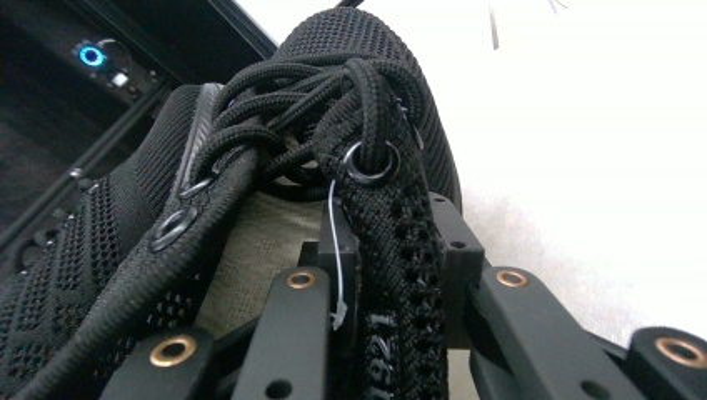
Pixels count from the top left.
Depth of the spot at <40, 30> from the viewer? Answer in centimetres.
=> I'd say 110.9 centimetres.
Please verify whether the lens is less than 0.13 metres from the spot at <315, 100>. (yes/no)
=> Yes.
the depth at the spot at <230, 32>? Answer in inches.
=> About 49.0 inches from the camera.
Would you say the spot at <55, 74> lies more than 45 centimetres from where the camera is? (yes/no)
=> Yes.
